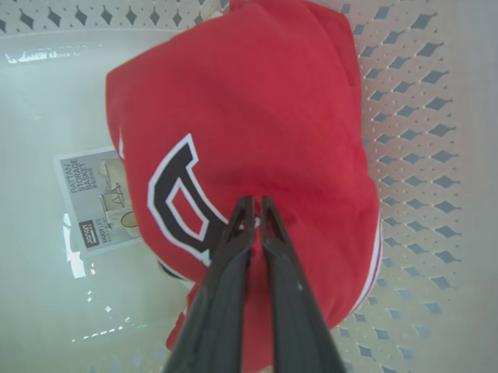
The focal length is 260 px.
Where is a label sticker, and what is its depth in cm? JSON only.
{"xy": [92, 199], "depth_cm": 15.7}
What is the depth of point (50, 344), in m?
0.149
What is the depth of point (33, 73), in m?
0.138
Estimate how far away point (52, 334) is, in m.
0.150
